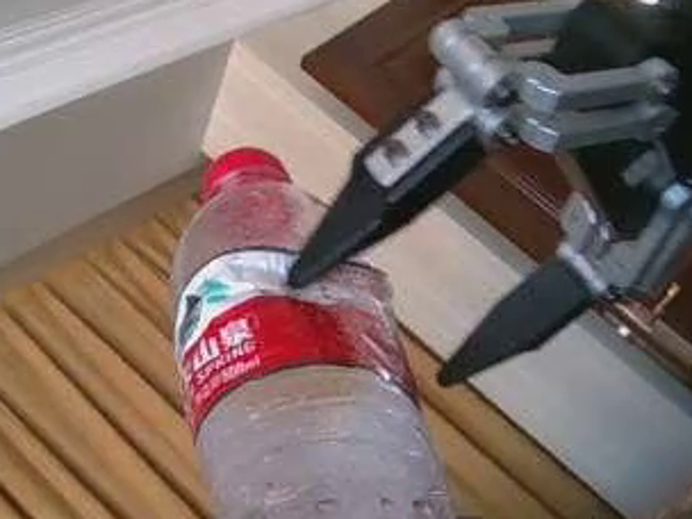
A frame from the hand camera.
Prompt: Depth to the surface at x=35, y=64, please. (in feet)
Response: Approx. 7.2 feet.

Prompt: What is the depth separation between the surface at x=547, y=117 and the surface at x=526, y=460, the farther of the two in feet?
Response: Approx. 8.5 feet.

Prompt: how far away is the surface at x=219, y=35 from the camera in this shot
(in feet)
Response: Approx. 8.3 feet.

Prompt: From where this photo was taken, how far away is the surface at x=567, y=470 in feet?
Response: Approx. 8.9 feet.

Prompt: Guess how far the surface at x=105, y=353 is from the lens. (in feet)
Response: Approx. 8.9 feet.

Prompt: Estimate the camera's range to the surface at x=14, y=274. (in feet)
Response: Approx. 8.6 feet.

